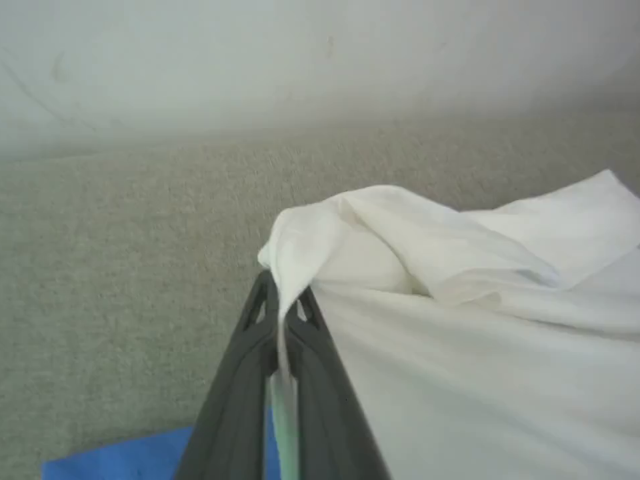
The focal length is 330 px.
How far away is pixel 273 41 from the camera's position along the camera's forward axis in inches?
9.80

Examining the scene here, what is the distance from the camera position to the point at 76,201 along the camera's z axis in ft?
0.721

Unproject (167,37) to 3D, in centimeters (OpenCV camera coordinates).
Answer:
(-11.5, -15.3, 23.4)

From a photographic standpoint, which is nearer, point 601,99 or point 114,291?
point 114,291

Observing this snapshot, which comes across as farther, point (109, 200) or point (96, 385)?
point (109, 200)

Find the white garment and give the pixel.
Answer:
(501, 373)

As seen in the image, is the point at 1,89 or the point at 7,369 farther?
the point at 1,89

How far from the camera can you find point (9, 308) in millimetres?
170

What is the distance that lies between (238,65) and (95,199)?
15.4 centimetres

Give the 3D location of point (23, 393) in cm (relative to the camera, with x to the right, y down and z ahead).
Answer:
(-14.7, 7.7, 14.9)

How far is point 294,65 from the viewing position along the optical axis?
0.270 m

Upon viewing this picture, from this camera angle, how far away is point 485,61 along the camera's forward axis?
289 millimetres

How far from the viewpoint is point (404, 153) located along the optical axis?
0.844 ft

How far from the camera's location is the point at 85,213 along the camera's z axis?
0.705 ft

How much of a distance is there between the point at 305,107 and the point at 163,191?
15.6 cm

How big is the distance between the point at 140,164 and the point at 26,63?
0.126 metres

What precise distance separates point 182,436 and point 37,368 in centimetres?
8.5

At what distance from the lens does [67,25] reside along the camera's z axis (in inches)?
8.41
